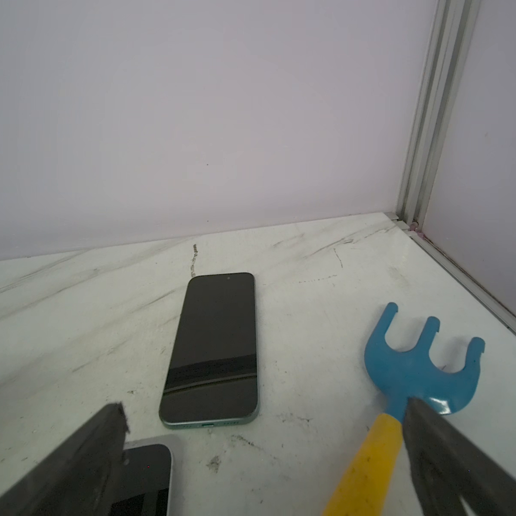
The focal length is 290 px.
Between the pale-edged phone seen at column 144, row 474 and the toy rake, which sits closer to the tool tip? the pale-edged phone
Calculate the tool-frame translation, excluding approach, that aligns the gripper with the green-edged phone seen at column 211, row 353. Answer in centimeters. left: 4.1 centimeters and down: 8.9 centimeters
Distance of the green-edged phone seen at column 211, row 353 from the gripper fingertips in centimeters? 15.2 centimeters
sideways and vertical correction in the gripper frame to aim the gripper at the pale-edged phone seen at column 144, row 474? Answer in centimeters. left: 6.8 centimeters and down: 9.7 centimeters
